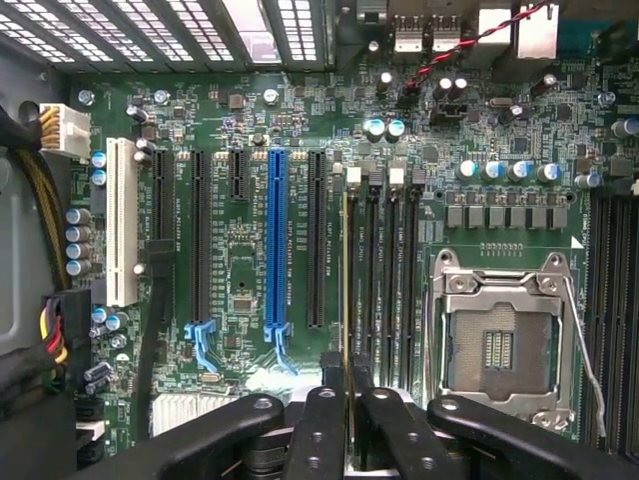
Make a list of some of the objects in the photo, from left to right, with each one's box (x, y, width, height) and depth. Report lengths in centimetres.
green computer motherboard: [72, 60, 564, 394]; 20.2 cm
white expansion slot: [106, 138, 32, 169]; 19.8 cm
white finned heatsink: [152, 393, 85, 44]; 20.8 cm
black expansion slot: [152, 150, 24, 171]; 20.3 cm
blue expansion slot: [184, 320, 34, 53]; 19.9 cm
black expansion slot: [191, 151, 21, 172]; 20.0 cm
black expansion slot: [229, 148, 22, 54]; 20.0 cm
blue expansion slot: [264, 149, 33, 225]; 20.0 cm
black expansion slot: [308, 150, 19, 178]; 20.2 cm
black memory slot: [346, 194, 11, 147]; 20.2 cm
black expansion slot: [361, 172, 22, 194]; 18.7 cm
black expansion slot: [379, 189, 22, 197]; 20.1 cm
black expansion slot: [399, 169, 26, 222]; 20.5 cm
red and black wire: [408, 0, 142, 87]; 17.6 cm
black expansion slot: [581, 190, 58, 269]; 19.8 cm

